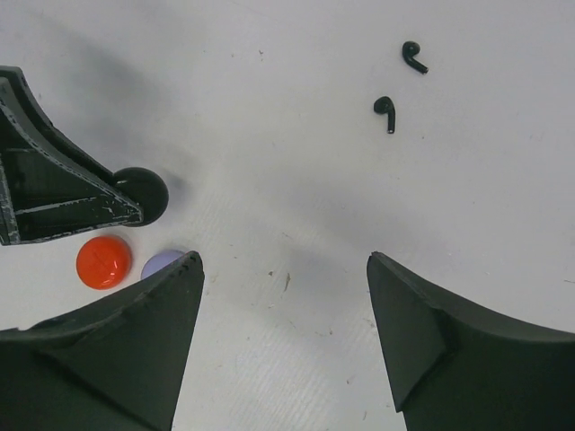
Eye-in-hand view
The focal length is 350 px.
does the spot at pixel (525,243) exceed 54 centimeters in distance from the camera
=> No
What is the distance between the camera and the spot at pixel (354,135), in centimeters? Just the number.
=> 31.2
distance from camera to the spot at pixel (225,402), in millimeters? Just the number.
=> 304
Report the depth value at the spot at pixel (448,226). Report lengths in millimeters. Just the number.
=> 294
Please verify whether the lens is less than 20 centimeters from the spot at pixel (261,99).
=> No
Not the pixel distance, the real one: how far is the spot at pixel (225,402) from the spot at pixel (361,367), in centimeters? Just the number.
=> 12.2
